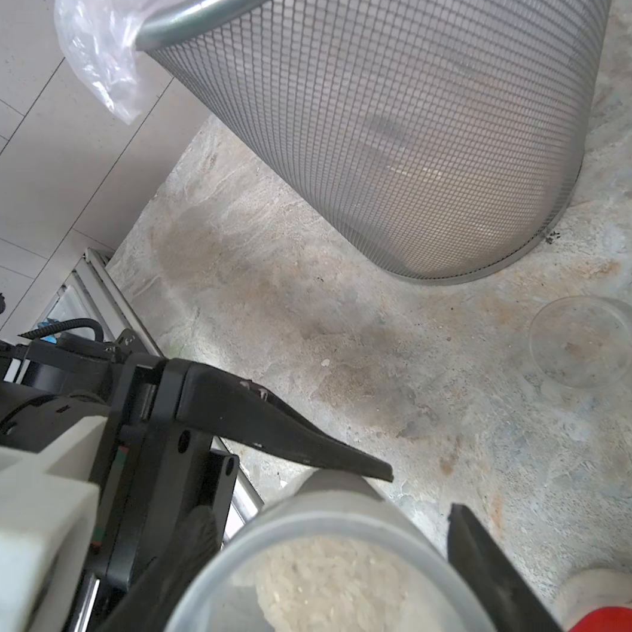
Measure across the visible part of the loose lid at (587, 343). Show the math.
Physical size ≈ 6.4 cm
Edge pixels: (587, 295), (587, 388)
Apparent size = 388 − 295 = 93 px
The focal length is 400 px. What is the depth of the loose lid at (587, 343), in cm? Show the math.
Depth = focal length × physical size ÷ apparent size = 400 × 6.4 ÷ 93 = 27.5 cm
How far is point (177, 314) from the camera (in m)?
0.528
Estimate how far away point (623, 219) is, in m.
0.308
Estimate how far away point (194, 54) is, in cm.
15.2
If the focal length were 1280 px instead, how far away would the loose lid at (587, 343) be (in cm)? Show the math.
Depth = focal length × physical size ÷ apparent size = 1280 × 6.4 ÷ 93 = 88.1 cm
